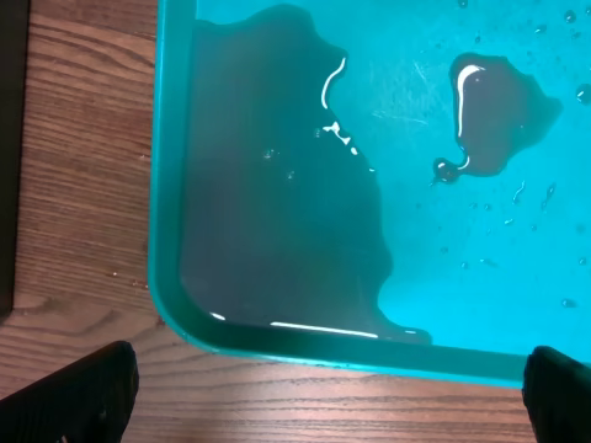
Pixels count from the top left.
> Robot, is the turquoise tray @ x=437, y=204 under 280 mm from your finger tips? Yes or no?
Yes.
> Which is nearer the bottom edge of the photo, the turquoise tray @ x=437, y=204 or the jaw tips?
The jaw tips.
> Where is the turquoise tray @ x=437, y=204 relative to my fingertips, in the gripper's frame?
63 mm to the right, 22 mm down and 144 mm forward.
